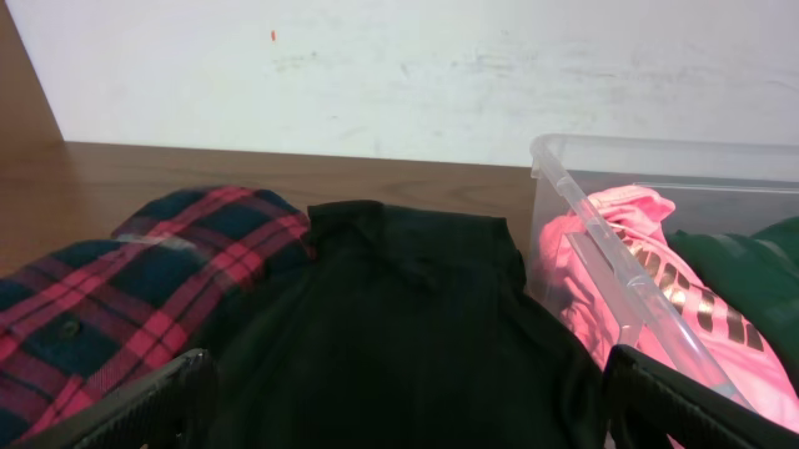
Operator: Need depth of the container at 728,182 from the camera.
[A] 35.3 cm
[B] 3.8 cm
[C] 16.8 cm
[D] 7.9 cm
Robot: A
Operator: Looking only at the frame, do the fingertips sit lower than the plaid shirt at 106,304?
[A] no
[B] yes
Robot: B
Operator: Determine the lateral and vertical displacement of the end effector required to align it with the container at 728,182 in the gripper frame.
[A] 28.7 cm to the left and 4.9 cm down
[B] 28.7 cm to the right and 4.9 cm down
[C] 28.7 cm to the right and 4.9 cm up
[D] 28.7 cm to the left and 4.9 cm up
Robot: B
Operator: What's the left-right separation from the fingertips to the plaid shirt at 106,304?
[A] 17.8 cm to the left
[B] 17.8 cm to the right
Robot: A
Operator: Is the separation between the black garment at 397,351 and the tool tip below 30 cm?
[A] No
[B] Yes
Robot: B
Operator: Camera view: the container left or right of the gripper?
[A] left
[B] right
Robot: B
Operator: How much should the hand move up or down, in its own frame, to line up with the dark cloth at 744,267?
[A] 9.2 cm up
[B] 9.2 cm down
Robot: B
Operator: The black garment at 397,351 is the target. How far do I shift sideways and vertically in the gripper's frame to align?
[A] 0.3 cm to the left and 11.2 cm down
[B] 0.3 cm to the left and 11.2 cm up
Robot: A
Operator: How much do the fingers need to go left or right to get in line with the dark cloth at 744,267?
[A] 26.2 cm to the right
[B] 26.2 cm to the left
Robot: A
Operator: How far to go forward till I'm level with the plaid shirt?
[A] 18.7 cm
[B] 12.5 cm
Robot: B
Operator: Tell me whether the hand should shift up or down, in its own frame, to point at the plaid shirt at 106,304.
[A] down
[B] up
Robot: A
